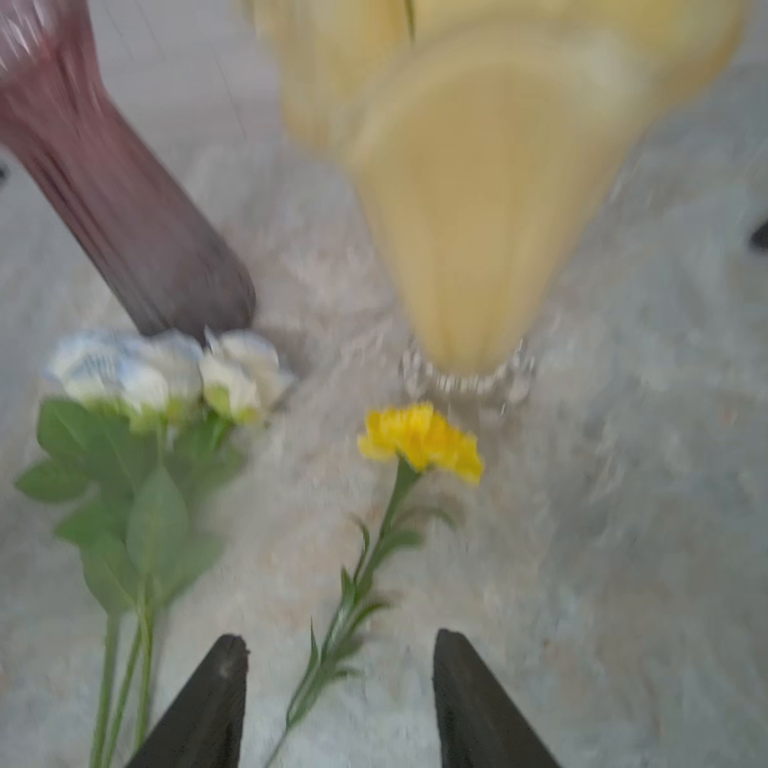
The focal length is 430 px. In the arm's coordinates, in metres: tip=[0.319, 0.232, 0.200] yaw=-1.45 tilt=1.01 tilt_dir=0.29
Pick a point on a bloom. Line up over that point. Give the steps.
Bloom: pixel (413, 433)
Where the gripper would land: (426, 656)
Gap right in the image ≈ 0.005 m, after correcting for the viewing angle (in raw pixels, the point is left of the landing spot)
Gap up in the image ≈ 0.117 m
Image right, in the arm's axes = (cos(yaw), sin(yaw)) = (cos(-1.45), sin(-1.45)) = (0.121, -0.993)
Image up, in the arm's axes = (-sin(yaw), cos(yaw)) = (0.993, 0.121)
Move = gap right × image right + gap up × image up = 0.005 × (0.121, -0.993) + 0.117 × (0.993, 0.121) = (0.117, 0.009) m
New position = tip + move = (0.319, 0.232) + (0.117, 0.009) = (0.436, 0.241) m
Distance to move = √(0.117² + 0.009²) = 0.117 m
Lined up before the move (within 0.02 m)? 0.117 ≥ 0.02, so no
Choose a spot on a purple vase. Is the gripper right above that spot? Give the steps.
Purple vase: pixel (4, 70)
Where the gripper would land: (426, 656)
Gap right in the image ≈ -0.169 m
Gap up in the image ≈ 0.236 m
Image right, in the arm's axes = (cos(yaw), sin(yaw)) = (cos(-1.45), sin(-1.45)) = (0.121, -0.993)
Image up, in the arm's axes = (-sin(yaw), cos(yaw)) = (0.993, 0.121)
Move = gap right × image right + gap up × image up = -0.169 × (0.121, -0.993) + 0.236 × (0.993, 0.121) = (0.214, 0.196) m
New position = tip + move = (0.319, 0.232) + (0.214, 0.196) = (0.533, 0.428) m
Distance to move = √(0.214² + 0.196²) = 0.290 m
Lined up (within 0.02 m)? 0.290 ≥ 0.02, so no
